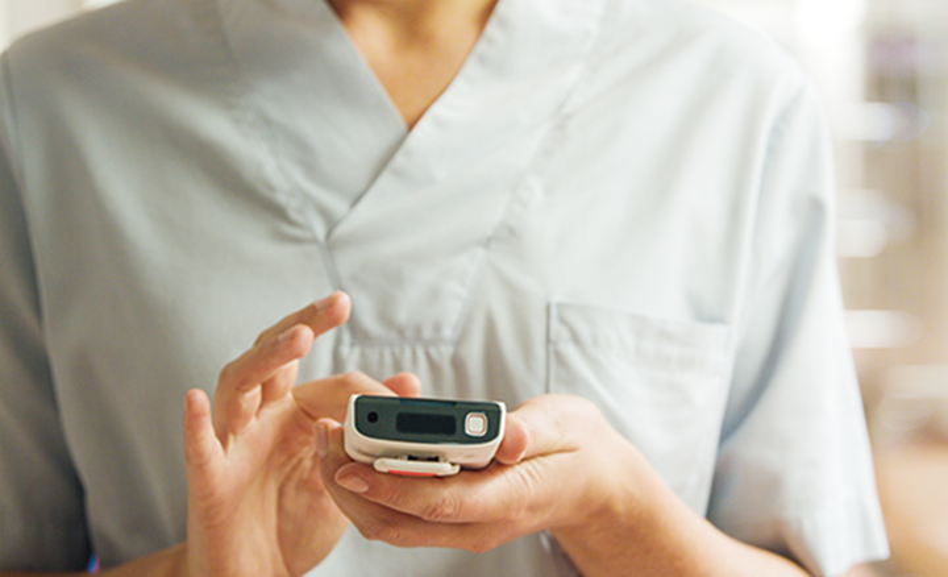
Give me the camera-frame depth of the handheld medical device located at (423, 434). about 45.4 cm
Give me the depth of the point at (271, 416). about 55.7 cm
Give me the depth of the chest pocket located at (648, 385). about 64.1 cm
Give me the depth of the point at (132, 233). about 63.2 cm
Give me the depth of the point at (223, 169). about 64.3 cm
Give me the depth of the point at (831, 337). about 66.5 cm
